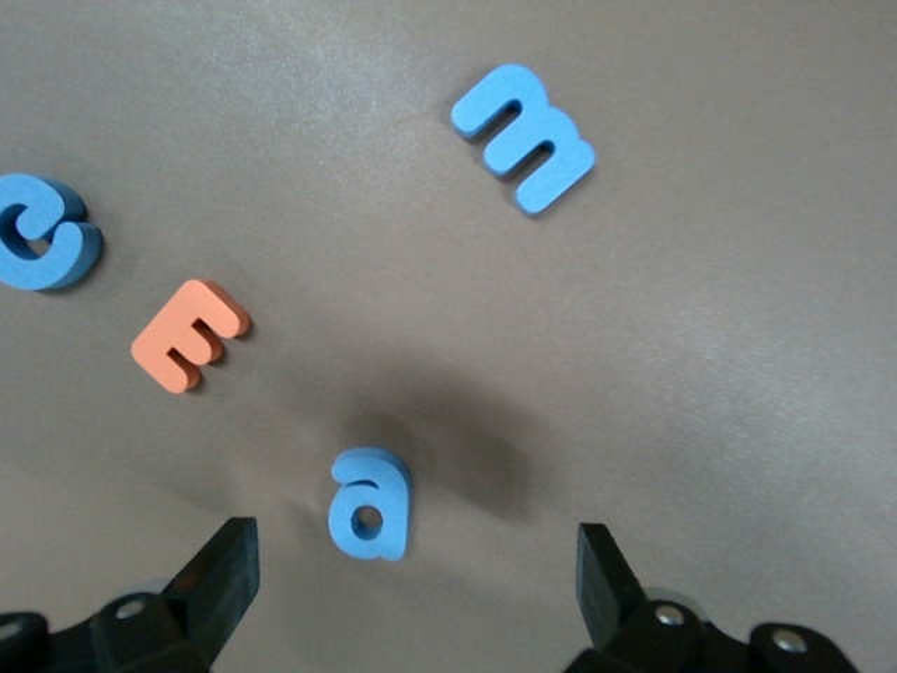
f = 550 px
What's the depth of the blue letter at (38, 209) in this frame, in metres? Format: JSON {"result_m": 0.152}
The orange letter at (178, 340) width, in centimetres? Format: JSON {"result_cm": 2.0}
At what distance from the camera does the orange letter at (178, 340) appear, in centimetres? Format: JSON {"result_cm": 15.6}
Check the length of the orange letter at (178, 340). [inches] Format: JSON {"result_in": 1.3}
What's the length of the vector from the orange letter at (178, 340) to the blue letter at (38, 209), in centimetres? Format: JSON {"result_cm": 5.3}
